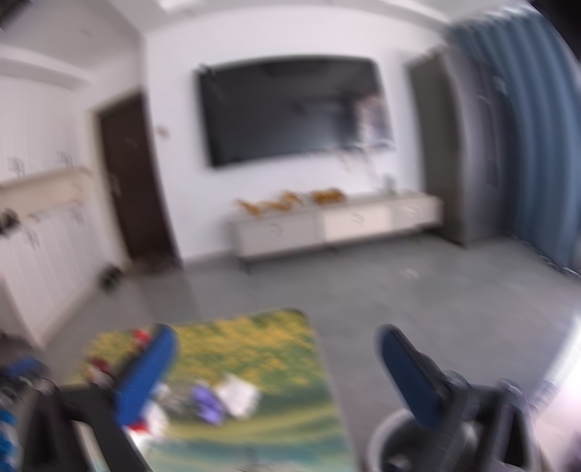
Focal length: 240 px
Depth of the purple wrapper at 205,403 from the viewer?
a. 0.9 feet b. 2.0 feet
a.

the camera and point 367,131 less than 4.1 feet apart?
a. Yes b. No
b.

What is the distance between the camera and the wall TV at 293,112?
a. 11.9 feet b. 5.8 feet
b.

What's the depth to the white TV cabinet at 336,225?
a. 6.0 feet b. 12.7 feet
a.

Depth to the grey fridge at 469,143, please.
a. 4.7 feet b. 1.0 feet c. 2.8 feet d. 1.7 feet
a.

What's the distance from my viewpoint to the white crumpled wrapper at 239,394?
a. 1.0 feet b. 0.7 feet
a.

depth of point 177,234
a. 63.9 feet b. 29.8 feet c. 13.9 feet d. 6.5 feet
d.

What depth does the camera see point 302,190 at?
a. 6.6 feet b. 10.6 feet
a.

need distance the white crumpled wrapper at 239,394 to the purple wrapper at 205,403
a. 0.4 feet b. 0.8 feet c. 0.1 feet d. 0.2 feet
d.

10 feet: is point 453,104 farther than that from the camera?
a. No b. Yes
a.

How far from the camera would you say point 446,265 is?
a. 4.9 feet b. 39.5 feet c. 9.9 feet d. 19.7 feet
a.

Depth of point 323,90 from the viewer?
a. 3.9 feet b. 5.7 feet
b.

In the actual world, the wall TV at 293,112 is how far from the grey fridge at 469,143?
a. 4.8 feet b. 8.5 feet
a.

